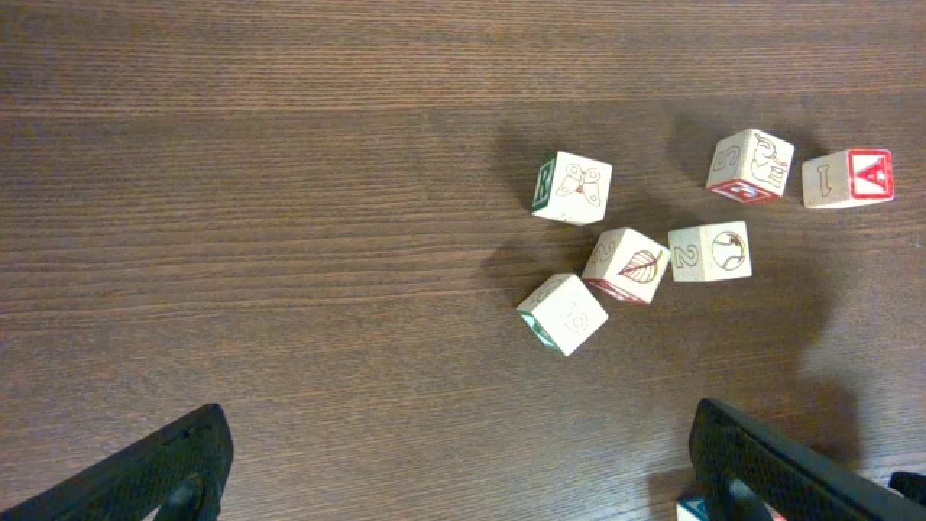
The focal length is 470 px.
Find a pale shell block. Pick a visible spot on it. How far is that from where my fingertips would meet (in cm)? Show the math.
Where the fingertips would meet: pixel (459, 428), depth: about 9.5 cm
Pale shell block: pixel (628, 261), depth: about 24.2 cm
Forward = object depth - fingertip depth = 24.2 - 9.5 = 14.7 cm
Right of the fingertips: about 8.6 cm
Down from the fingertips: about -3.4 cm
Total distance = sqrt(forward^2 + right^2 + down^2) = sqrt(14.7^2 + 8.6^2 + (-3.4)^2) = 17.4 cm
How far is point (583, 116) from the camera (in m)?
0.28
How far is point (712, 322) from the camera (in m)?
0.28
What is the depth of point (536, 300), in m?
0.25
